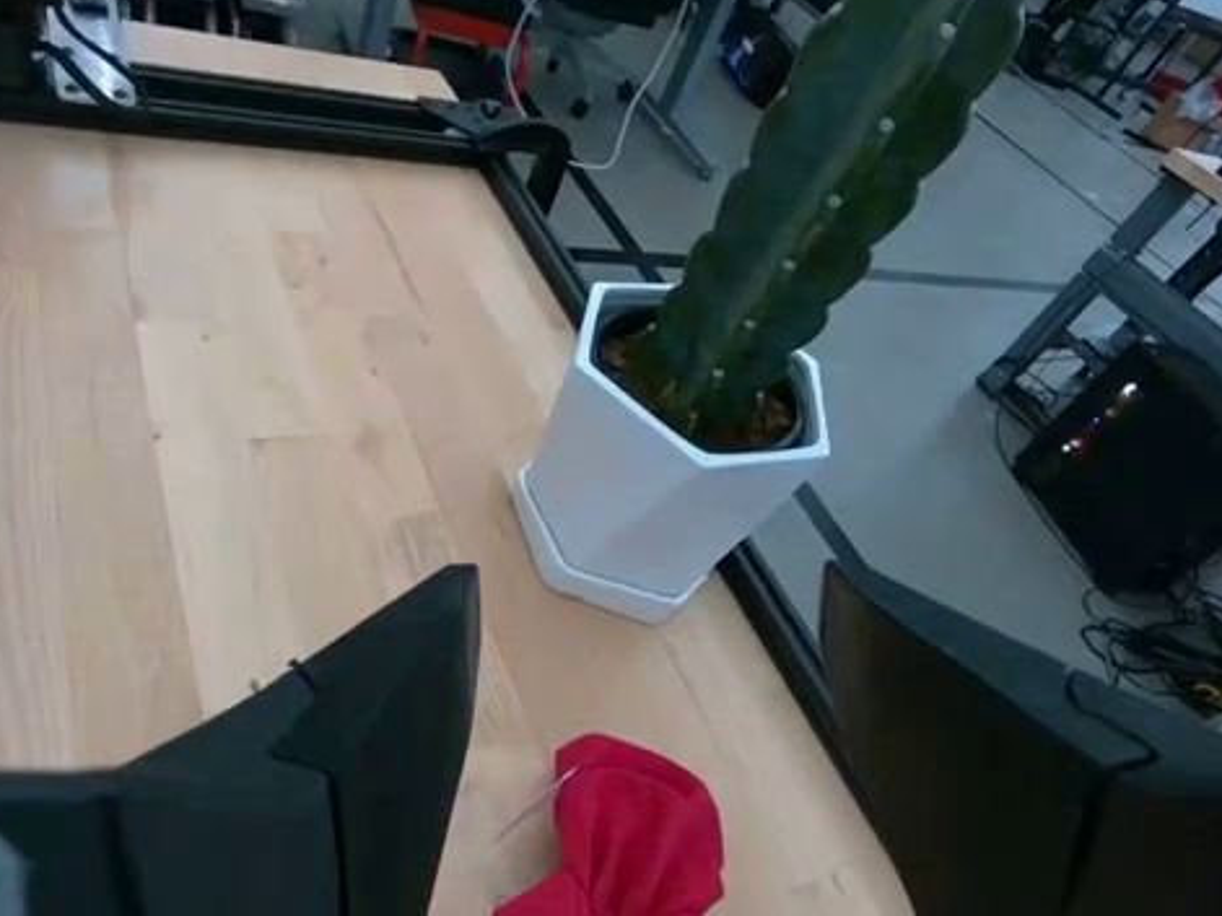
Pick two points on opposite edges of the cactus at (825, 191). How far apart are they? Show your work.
Physical size ~ 6.5 cm
Endpoints: (752, 147), (890, 230)
Apparent size = sqrt((890 - 752)**2 + (230 - 147)**2) = 161 px
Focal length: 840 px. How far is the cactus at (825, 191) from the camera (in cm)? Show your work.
Distance from the camera = focal length * physical size / apparent size = 840 * 6.5 / 161 = 33.9 cm
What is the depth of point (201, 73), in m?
0.674
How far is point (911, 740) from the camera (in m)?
0.081
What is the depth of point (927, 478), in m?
2.285
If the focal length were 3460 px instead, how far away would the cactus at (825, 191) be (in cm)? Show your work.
Distance from the camera = focal length * physical size / apparent size = 3460 * 6.5 / 161 = 139.7 cm
